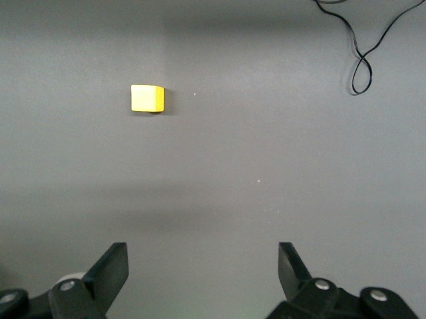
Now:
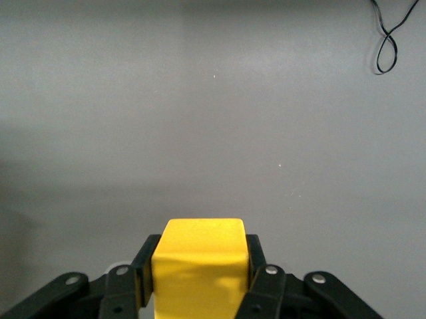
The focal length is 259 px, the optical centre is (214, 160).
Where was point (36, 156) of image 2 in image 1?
[21, 167]
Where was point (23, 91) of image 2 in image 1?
[9, 104]
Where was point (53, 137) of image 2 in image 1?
[38, 149]
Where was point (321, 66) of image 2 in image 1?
[299, 85]
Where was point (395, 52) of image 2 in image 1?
[370, 74]
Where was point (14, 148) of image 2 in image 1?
[0, 159]
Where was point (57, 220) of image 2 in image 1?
[40, 230]
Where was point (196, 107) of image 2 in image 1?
[176, 123]
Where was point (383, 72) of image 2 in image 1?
[358, 93]
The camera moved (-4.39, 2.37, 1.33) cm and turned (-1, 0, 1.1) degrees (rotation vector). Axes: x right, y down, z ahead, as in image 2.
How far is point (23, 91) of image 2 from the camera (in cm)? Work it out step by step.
Match in image 1: (9, 104)
Lens distortion: small
Corrected for the turn = (9, 104) rotated by (1, 0, -1.1) degrees = (7, 103)
Parallax in x = 7 - 23 = -16 px
Pixels from centre = 7 - 214 = -207 px
Depth = (focal length * move right - pixels from centre * move ahead) / parallax = (259 * (-4.39) - (-207) * 1.33) / (-16) = (-1137.01 - (-275.31)) / (-16) = -861.7 / (-16) = 53.9 cm
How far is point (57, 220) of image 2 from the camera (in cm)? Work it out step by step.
Match in image 1: (40, 230)
Lens distortion: small
Corrected for the turn = (40, 230) rotated by (1, 0, -1.1) degrees = (42, 228)
Parallax in x = 42 - 57 = -15 px
Pixels from centre = 42 - 214 = -172 px
Depth = (focal length * move right - pixels from centre * move ahead) / parallax = (259 * (-4.39) - (-172) * 1.33) / (-15) = (-1137.01 - (-228.76)) / (-15) = -908.25 / (-15) = 60.5 cm
